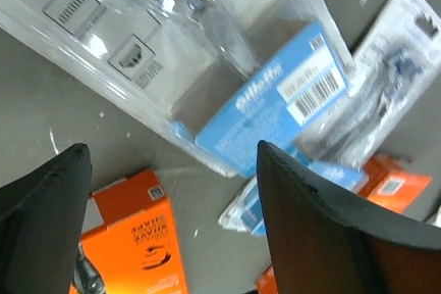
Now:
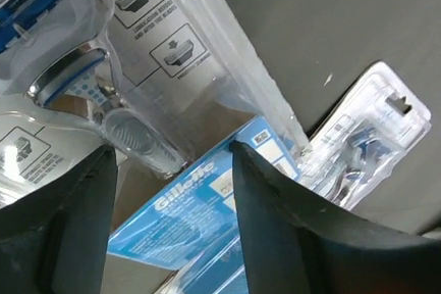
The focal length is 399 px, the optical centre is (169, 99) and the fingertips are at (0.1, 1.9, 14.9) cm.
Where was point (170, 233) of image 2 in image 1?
[245, 134]
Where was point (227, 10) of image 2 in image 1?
out of view
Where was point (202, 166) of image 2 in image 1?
[271, 68]
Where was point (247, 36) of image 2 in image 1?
out of view
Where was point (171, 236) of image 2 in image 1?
[246, 138]
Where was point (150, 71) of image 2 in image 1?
out of view
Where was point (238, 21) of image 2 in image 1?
out of view
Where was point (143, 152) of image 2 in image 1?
[229, 50]
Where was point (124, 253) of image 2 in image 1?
[210, 150]
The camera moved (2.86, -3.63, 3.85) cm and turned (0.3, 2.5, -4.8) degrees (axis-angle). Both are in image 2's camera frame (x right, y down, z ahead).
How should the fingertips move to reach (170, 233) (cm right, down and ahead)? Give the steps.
Same point in image 1: (245, 134)
Lens distortion: small
Corrected for the turn = (245, 134) rotated by (-0.3, -2.5, 4.8) degrees = (224, 141)
Parallax in y = 141 - 233 = -92 px
Pixels from centre = 141 - 99 = 42 px
Depth = (focal length * move down - pixels from centre * move ahead) / parallax = (399 * (-3.63) - 42 * 3.85) / (-92) = (-1448.37 - 161.7) / (-92) = -1610.07 / (-92) = 17.5 cm
Right of the camera = (x - centre x) * depth / focal length = (170 - 169) * 17.5 / 399 = 0.0 cm
Down from the camera = (y - centre y) * depth / focal length = (233 - 99) * 17.5 / 399 = 5.9 cm
Offset = (right, down, depth) - fingertips = (0.0, 5.9, 17.5) - (0.1, 1.9, 14.9) = (-0.1, 4.0, 2.6) cm
Is that point where the fingertips would close? no
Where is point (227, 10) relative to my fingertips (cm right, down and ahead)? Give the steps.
Same point in image 1: out of view, so can't triangulate
Depth ~ 13.4 cm
Right of the camera = (x - centre x) * depth / focal length = (227 - 169) * 13.4 / 399 = 1.9 cm
Down from the camera = (y - centre y) * depth / focal length = (10 - 99) * 13.4 / 399 = -3.0 cm
Offset = (right, down, depth) - fingertips = (1.9, -3.0, 13.4) - (0.1, 1.9, 14.9) = (1.8, -4.9, -1.5) cm
Is that point where the fingertips would close? no
